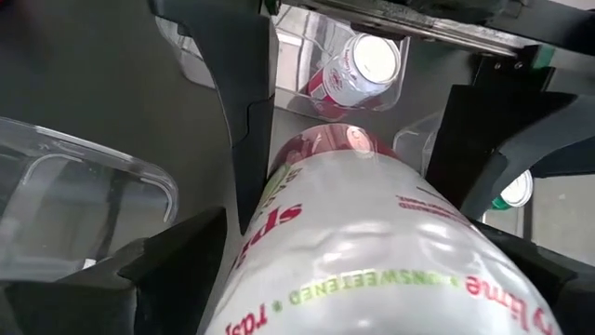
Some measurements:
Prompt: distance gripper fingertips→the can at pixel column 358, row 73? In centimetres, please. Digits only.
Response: 23.0

